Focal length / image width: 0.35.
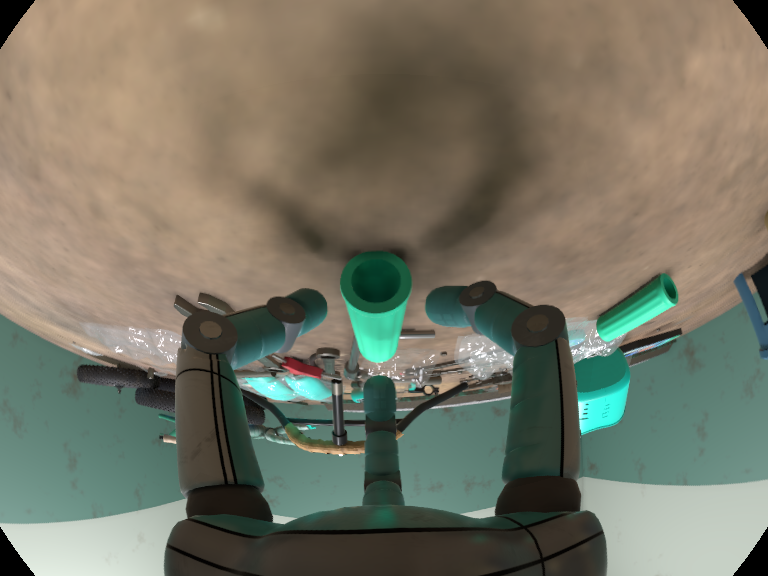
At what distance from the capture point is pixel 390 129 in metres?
0.074

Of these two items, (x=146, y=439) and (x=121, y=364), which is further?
(x=146, y=439)

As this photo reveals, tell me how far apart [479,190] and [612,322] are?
0.269m

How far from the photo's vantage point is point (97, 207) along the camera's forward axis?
7.8 centimetres

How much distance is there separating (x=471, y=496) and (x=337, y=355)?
1.969 meters

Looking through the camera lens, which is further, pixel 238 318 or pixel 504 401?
pixel 504 401

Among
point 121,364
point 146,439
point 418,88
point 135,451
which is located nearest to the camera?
point 418,88

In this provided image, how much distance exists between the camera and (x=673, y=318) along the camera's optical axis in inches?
14.39

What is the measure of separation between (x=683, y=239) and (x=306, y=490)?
2.163m

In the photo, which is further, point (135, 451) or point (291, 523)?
point (135, 451)

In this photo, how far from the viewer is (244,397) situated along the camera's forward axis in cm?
96.4

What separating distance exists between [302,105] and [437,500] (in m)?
2.136

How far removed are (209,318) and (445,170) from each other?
0.093 m

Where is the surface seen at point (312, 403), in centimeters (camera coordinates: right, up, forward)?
(-47.0, -75.9, 164.0)

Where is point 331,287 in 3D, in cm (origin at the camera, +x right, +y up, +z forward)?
(-3.3, 0.0, 16.8)

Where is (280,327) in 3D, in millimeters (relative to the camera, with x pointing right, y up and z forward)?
(-36, -14, 90)

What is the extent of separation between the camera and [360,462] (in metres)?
1.618

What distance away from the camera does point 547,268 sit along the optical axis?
155 mm

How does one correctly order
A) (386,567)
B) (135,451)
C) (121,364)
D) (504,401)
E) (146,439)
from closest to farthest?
(386,567) → (121,364) → (135,451) → (146,439) → (504,401)

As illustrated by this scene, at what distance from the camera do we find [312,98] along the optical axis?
0.063 m

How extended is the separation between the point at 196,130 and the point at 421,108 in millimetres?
72

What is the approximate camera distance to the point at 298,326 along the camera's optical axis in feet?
0.317

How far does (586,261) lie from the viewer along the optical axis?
5.81 inches
